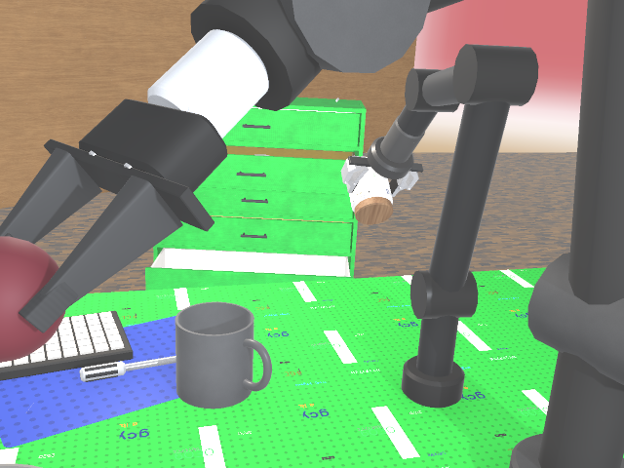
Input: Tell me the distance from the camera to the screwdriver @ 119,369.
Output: 79.4 cm
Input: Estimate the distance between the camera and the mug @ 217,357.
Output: 72.7 cm
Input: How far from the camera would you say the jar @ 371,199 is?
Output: 102.1 cm
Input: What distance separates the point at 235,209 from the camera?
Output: 255.8 cm
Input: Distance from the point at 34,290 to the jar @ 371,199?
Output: 77.7 cm
